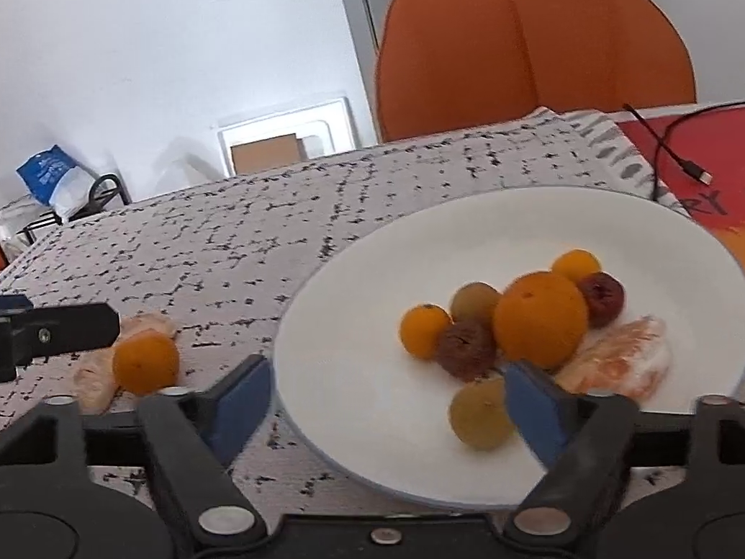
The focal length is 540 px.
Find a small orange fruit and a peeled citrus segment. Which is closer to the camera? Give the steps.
Small orange fruit: at (425, 331), depth ≈ 24.0 cm
Peeled citrus segment: at (622, 360), depth ≈ 18.6 cm
Depths: 18.6 < 24.0
Closer to the camera: peeled citrus segment
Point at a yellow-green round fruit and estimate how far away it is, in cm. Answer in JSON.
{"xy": [481, 414], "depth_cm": 18.5}
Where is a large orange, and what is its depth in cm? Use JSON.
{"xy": [540, 318], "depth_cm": 20.8}
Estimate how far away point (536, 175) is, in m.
0.40
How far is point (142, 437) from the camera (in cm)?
7.8
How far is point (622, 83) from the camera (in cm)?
72.5
